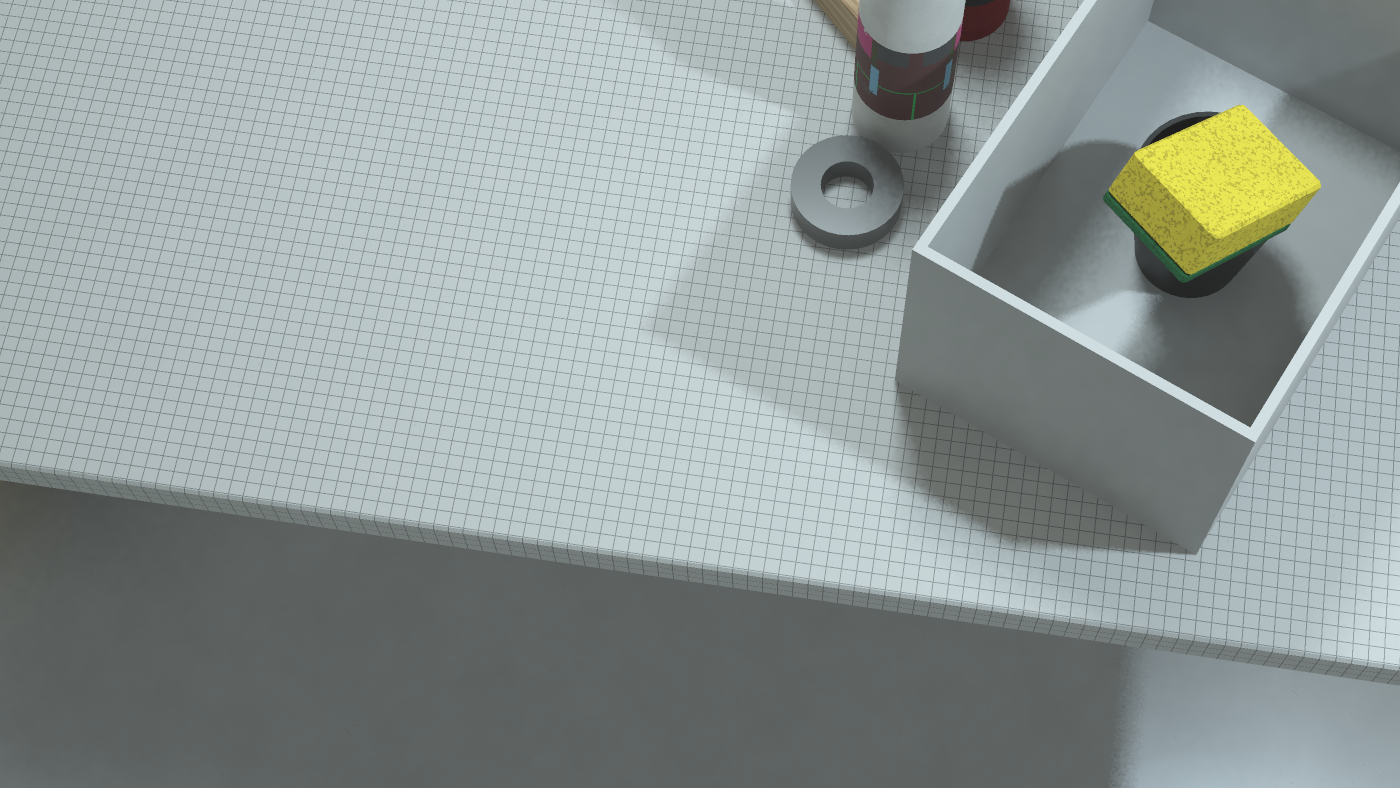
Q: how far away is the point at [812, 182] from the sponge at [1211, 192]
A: 0.9 feet
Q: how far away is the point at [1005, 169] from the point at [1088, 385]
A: 0.5 feet
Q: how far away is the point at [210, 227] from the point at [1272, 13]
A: 2.1 feet
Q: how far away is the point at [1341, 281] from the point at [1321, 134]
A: 0.8 feet
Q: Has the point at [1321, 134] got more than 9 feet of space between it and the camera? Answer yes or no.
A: no
